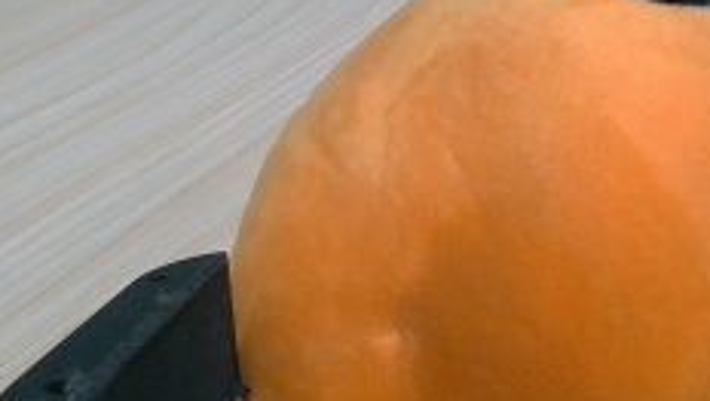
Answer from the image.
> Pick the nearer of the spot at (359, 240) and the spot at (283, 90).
the spot at (359, 240)
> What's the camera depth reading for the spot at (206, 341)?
about 8.6 centimetres
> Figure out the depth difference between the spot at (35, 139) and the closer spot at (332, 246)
about 17.1 centimetres
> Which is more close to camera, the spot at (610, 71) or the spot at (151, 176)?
the spot at (610, 71)
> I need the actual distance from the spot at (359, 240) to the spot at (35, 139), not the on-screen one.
about 20.9 centimetres
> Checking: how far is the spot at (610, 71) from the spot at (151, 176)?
about 19.0 centimetres
